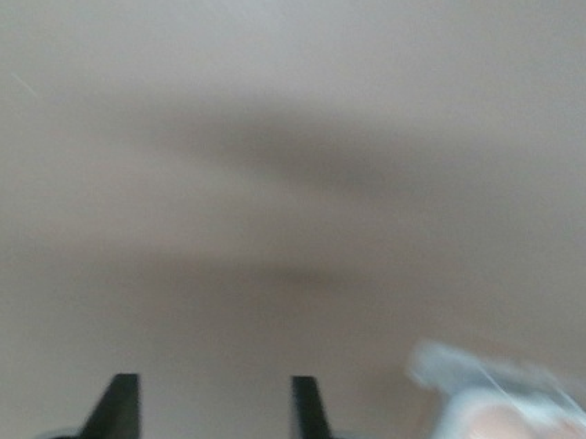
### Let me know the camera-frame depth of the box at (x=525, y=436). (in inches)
Somewhere near 13.5 inches.

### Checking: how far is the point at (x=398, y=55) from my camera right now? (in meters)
Looks like 0.311 meters.

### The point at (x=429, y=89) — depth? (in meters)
Roughly 0.318 meters.

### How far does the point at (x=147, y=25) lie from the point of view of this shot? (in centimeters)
Maybe 30.0 centimeters.

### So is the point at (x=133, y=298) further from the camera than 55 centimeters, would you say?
nope

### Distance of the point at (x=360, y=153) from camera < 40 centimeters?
yep

